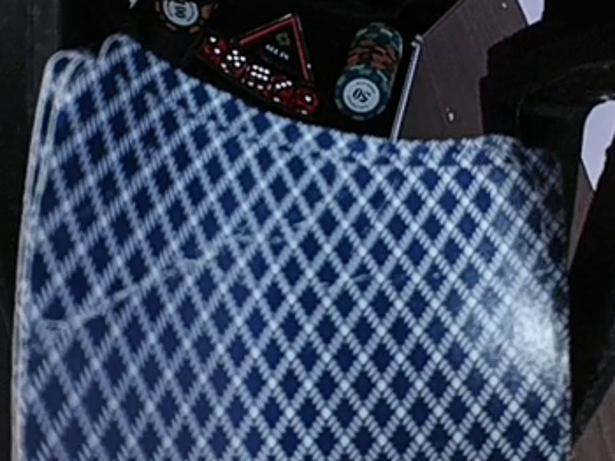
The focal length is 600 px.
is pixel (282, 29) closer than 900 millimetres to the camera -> Yep
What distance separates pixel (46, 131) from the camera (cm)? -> Close to 4.9 centimetres.
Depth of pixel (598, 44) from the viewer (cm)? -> Its depth is about 7.2 centimetres.
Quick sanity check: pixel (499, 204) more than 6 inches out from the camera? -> Nope
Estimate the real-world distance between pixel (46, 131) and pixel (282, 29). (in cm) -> That's roughly 40.3 centimetres.
